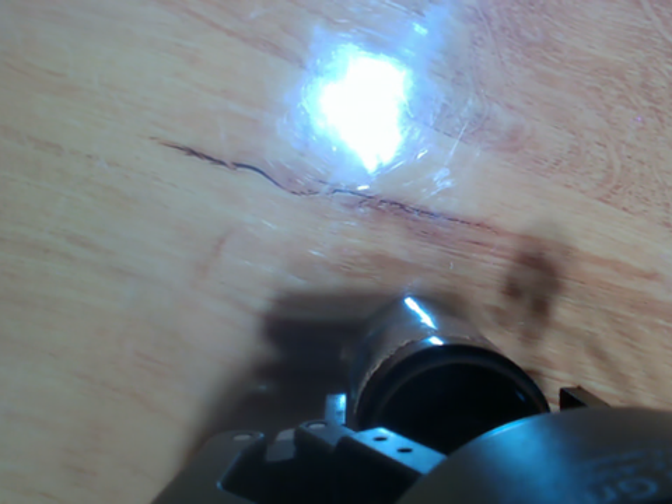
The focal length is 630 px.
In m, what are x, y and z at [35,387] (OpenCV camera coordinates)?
(-0.149, 0.067, 0.317)

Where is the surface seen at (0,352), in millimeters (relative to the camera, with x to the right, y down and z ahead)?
(-165, 49, 316)

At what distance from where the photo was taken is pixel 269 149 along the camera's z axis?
12.11 inches

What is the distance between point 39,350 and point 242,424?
10.6cm

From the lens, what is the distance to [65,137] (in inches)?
12.09

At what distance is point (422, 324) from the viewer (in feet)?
0.905

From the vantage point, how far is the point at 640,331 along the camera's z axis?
31.5 cm

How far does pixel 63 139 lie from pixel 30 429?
14.4 centimetres

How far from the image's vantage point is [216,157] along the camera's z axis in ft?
1.010

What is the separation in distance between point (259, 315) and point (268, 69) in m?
0.120

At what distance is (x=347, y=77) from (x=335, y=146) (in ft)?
0.109

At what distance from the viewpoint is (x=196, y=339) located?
1.034 ft

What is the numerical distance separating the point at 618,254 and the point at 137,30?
0.256 metres

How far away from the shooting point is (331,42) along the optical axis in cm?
30.4

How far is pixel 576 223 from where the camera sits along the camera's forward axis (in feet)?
1.019

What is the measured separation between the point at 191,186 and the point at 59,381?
117mm

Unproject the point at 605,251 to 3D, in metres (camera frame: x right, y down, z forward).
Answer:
(0.133, 0.000, 0.312)

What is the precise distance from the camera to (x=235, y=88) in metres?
0.305
